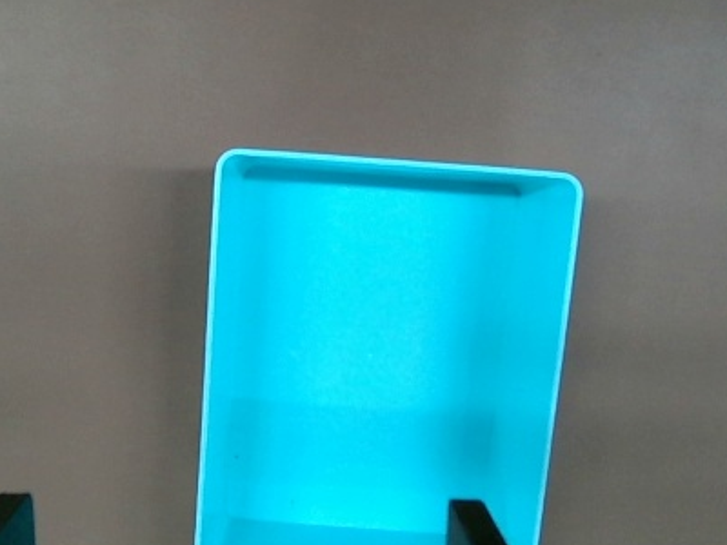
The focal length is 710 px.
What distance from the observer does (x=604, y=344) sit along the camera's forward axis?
599mm

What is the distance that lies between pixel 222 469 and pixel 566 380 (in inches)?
11.36

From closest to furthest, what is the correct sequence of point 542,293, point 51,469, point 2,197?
point 542,293, point 2,197, point 51,469

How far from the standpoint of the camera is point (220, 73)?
54.2cm

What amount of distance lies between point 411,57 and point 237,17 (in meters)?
0.140

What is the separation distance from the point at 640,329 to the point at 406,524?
0.252m

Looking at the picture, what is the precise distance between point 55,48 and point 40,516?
0.391 metres

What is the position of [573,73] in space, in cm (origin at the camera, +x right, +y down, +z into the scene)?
(16.4, -15.7, 56.8)

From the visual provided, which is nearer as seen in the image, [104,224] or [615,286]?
[104,224]

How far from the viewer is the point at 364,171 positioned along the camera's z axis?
1.806 feet

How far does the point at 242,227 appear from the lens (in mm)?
548

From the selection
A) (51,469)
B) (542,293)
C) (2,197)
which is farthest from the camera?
(51,469)

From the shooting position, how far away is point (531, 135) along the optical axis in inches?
22.48

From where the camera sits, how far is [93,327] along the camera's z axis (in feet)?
1.840

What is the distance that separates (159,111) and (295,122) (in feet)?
0.356

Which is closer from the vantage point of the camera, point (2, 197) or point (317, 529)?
point (2, 197)

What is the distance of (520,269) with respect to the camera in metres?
0.555

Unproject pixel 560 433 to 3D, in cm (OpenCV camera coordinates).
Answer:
(16.2, 13.4, 60.6)

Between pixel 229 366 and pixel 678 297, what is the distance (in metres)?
0.371

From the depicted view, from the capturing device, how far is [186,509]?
589 mm

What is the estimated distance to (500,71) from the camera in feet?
1.844

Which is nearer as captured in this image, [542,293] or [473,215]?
[542,293]

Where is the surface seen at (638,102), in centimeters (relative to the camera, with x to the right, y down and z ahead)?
(21.6, -13.5, 57.5)
